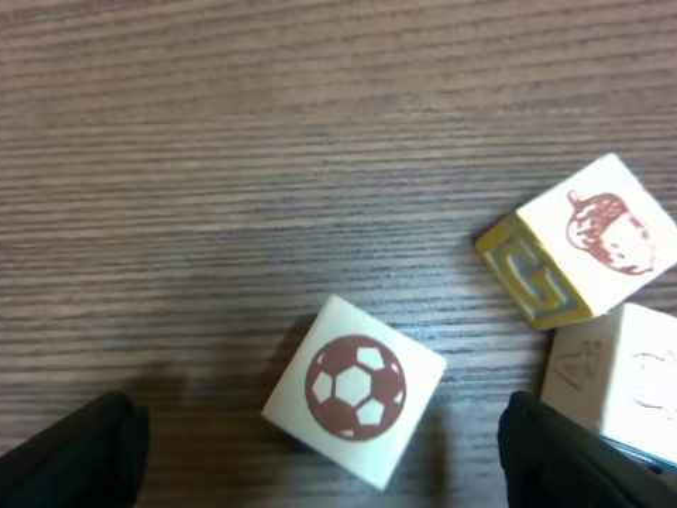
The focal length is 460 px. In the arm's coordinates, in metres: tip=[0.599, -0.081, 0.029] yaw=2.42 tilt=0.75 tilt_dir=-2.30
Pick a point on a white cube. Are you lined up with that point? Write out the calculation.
White cube: pixel (652, 388)
Where the gripper would land if lowered straight down: (302, 416)
Offset right in the image ≈ 0.074 m
Offset up in the image ≈ 0.007 m
Image right, in the arm's axes = (cos(yaw), sin(yaw)) = (cos(2.42), sin(2.42)) = (-0.751, 0.661)
Image up, in the arm's axes = (-sin(yaw), cos(yaw)) = (-0.661, -0.751)
Move = offset right × image right + offset up × image up = 0.074 × (-0.751, 0.661) + 0.007 × (-0.661, -0.751) = (-0.060, 0.044) m
Goal = tip + move = (0.599, -0.081) + (-0.060, 0.044) = (0.539, -0.037) m
Distance to move = √((-0.060)² + 0.044²) = 0.074 m
Lined up (within 0.02 m)? 0.074 ≥ 0.02, so no
